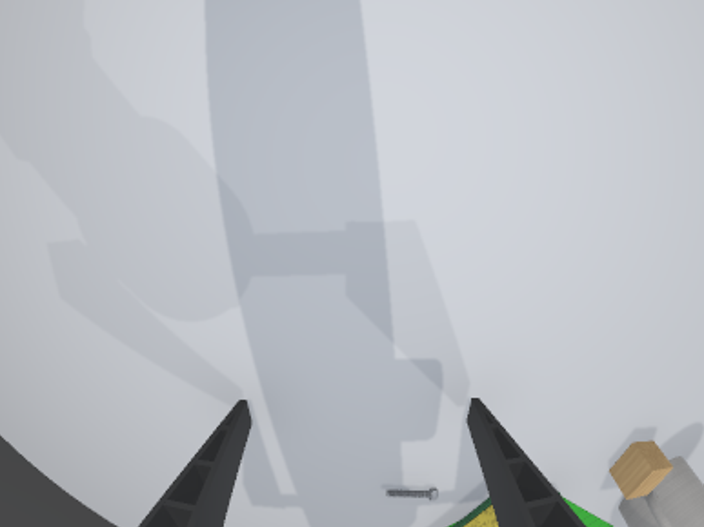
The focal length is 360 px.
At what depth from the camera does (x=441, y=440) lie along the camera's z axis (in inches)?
6.89

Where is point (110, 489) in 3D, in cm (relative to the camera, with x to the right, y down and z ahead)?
(-20.7, 18.8, 20.7)

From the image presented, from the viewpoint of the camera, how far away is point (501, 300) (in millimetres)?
145

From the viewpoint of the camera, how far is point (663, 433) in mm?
192

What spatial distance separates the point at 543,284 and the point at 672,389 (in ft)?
0.571

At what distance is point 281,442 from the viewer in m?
0.174

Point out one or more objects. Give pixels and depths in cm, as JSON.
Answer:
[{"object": "block", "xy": [641, 469], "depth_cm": 17.0}, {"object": "mug", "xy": [677, 507], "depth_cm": 16.5}, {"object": "bolt", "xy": [415, 493], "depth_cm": 18.7}]

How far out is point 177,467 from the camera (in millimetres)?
187

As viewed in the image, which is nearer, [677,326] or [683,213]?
[683,213]

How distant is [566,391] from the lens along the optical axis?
0.166 metres

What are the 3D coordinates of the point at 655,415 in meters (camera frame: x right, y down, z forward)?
(0.231, 0.114, 0.182)

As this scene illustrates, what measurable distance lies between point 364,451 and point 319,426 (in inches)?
1.26

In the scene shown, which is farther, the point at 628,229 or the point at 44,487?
the point at 44,487

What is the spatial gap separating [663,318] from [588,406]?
0.071 m

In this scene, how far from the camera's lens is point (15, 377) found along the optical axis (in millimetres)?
167

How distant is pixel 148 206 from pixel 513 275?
15.7 centimetres

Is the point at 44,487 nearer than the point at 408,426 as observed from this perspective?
No

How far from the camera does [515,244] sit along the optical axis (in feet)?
0.446
